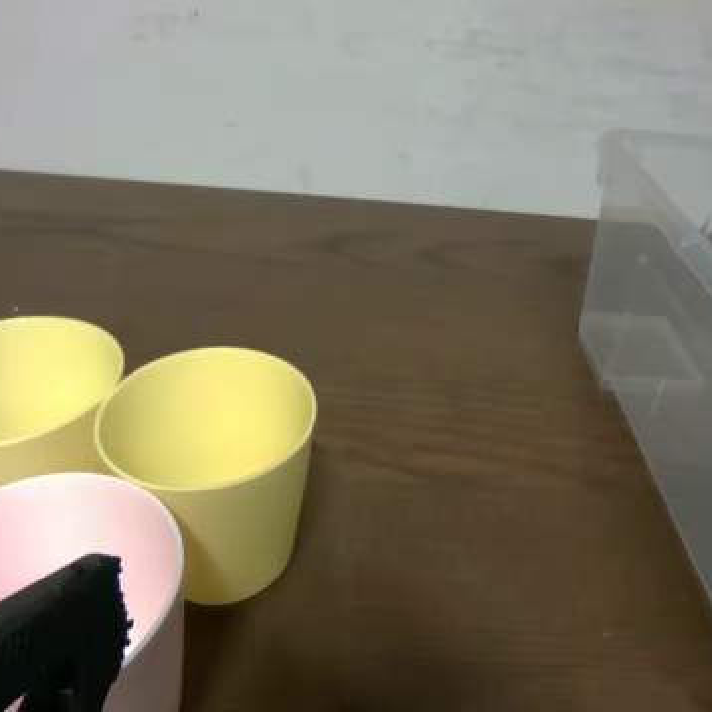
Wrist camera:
**The yellow cup seen at (208, 416) — how wide is it in reality? No need to be exact. Write numbers in words.**
Sixty-three millimetres.

**What's the overall length of the yellow cup seen at (208, 416)? No need to be exact. Write numbers in words.**
Ninety-five millimetres.

**So how far away from us is the yellow cup seen at (208, 416) in this picture? No need to be exact. Write numbers in words.**
Two hundred seventy-four millimetres.

